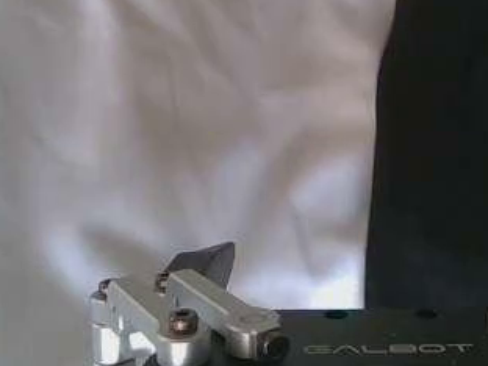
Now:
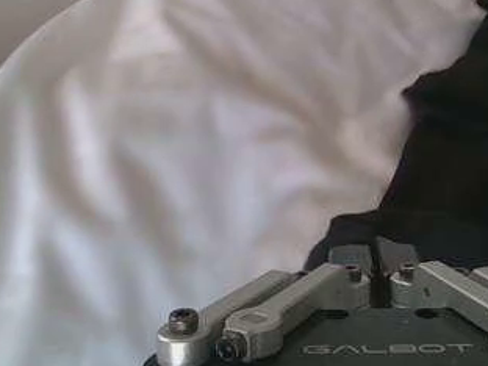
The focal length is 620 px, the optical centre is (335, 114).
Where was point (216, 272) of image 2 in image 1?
[271, 10]
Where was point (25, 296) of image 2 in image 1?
[110, 31]
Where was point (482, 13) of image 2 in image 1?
out of view
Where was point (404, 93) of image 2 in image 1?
out of view
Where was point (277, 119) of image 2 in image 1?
out of view
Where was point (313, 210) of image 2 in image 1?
out of view
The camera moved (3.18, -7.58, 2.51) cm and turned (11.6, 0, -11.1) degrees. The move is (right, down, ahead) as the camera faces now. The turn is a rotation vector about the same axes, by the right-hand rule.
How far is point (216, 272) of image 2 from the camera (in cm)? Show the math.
Match in image 1: (271, 10)
Lens distortion: small
Corrected for the turn = (271, 10) rotated by (-11.6, 0, 11.1) degrees = (281, 126)
Shift in y = 126 - 272 = -146 px
Pixels from centre = 126 - 114 = 12 px
Depth = (focal length * move down - pixels from centre * move ahead) / shift = (620 * (-7.58) - 12 * 2.51) / (-146) = (-4699.6 - 30.12) / (-146) = -4729.72 / (-146) = 32.4 cm
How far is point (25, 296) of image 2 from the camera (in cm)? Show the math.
Match in image 1: (110, 31)
Lens distortion: small
Corrected for the turn = (110, 31) rotated by (-11.6, 0, 11.1) degrees = (121, 115)
Shift in y = 115 - 296 = -181 px
Pixels from centre = 115 - 114 = 1 px
Depth = (focal length * move down - pixels from centre * move ahead) / shift = (620 * (-7.58) - 1 * 2.51) / (-181) = (-4699.6 - 2.51) / (-181) = -4702.11 / (-181) = 26.0 cm
